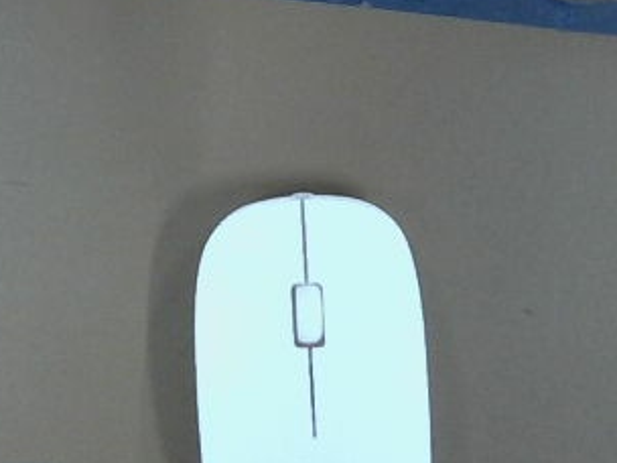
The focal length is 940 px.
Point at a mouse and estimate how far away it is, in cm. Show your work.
Position in the image: (309, 315)
Edge pixels: (197, 404), (428, 390)
Size in the image = sqrt((428 - 197)**2 + (404 - 390)**2) = 231 px
Real size ~ 5.7 cm
Distance = focal length * real size / size in the image = 940 * 5.7 / 231 = 23.2 cm
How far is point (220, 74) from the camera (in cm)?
24.2
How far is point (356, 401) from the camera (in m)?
0.234
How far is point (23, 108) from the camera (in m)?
0.246
